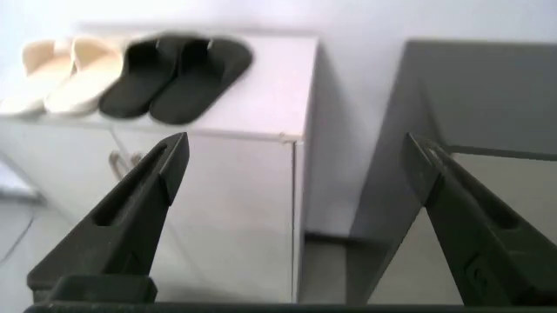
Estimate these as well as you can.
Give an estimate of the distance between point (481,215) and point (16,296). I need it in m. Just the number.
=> 1.368
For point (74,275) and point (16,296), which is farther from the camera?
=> point (16,296)
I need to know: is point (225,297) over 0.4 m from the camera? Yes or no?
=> yes
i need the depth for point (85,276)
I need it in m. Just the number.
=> 0.059
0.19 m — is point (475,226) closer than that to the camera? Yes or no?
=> yes
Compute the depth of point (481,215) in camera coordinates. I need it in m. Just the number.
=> 0.080
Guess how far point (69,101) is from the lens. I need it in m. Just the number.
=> 0.444
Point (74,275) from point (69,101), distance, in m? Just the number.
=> 0.489
